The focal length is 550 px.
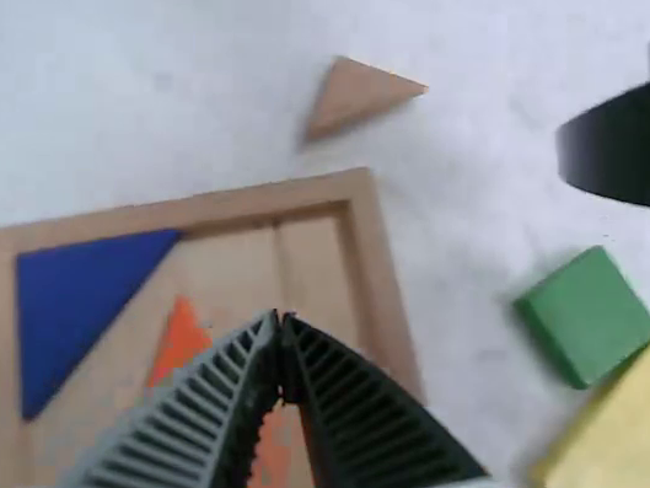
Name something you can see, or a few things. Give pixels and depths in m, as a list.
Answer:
- wooden tray (187, 205): 0.189 m
- orange triangle (177, 338): 0.176 m

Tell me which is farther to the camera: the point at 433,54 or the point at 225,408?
the point at 433,54

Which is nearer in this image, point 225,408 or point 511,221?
point 225,408

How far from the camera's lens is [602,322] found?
190mm

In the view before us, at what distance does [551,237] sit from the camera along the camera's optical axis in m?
0.20

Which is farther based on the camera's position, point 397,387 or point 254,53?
point 254,53

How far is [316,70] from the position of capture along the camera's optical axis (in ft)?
0.70

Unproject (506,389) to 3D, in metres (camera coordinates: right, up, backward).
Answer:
(0.059, -0.047, -0.183)

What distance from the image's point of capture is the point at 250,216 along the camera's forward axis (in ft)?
0.62

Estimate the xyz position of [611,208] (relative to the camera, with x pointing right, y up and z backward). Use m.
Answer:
(0.105, 0.013, -0.208)

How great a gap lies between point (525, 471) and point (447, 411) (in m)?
0.03

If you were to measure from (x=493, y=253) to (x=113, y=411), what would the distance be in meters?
0.14

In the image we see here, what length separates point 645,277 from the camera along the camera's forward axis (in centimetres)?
20.1

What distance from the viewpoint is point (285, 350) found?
0.12 m

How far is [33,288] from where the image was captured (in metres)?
0.17

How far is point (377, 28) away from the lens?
0.22 meters

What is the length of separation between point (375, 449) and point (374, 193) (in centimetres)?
12.1

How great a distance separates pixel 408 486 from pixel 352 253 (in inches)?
4.43
